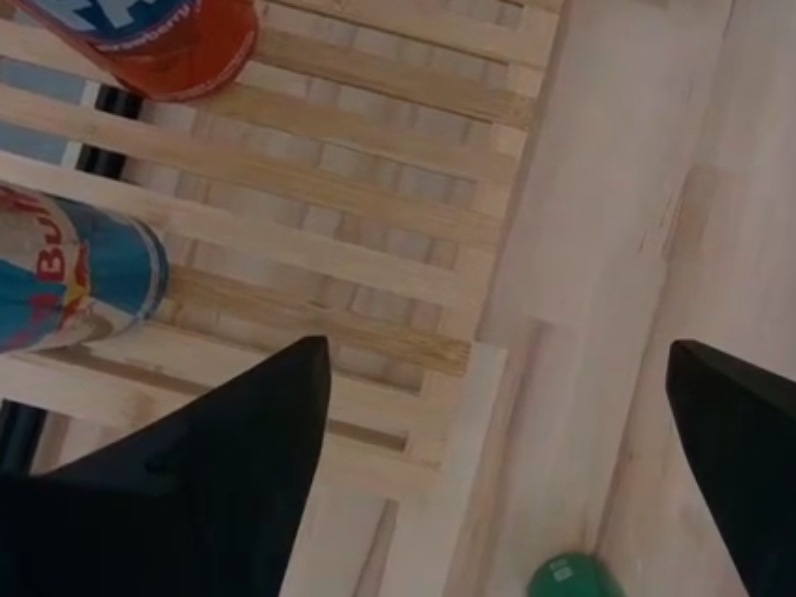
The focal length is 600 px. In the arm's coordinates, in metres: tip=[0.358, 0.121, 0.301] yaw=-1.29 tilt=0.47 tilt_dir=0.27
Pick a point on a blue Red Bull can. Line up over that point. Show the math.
Blue Red Bull can: at (6, 270)
Going straight down, the gripper lands at: (474, 350)
Gap right in the picture ≈ -0.125 m
Gap up in the picture ≈ 0.025 m
Picture right, in the arm's axes = (cos(yaw), sin(yaw)) = (cos(-1.29), sin(-1.29)) = (0.277, -0.961)
Picture up, in the arm's axes = (-sin(yaw), cos(yaw)) = (0.961, 0.277)
Move = gap right × picture right + gap up × picture up = -0.125 × (0.277, -0.961) + 0.025 × (0.961, 0.277) = (-0.011, 0.127) m
Goal = tip + move = (0.358, 0.121) + (-0.011, 0.127) = (0.347, 0.248) m
Length of the move = √((-0.011)² + 0.127²) = 0.127 m
Lined up before the move (within 0.02 m)? 0.127 ≥ 0.02, so no
